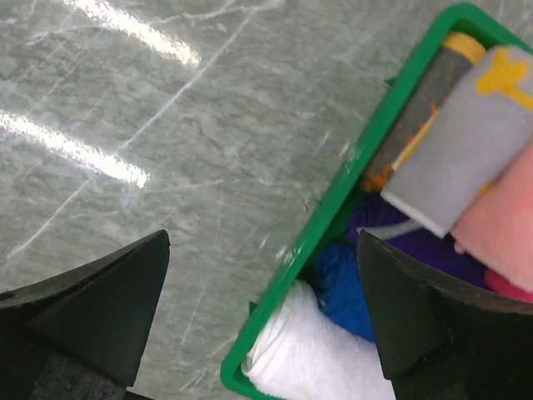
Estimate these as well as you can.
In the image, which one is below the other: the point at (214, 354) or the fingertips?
the point at (214, 354)
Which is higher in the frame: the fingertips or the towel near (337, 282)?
the fingertips
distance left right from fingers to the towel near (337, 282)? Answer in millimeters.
right by 61 mm
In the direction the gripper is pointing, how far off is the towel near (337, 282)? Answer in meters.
0.044 m
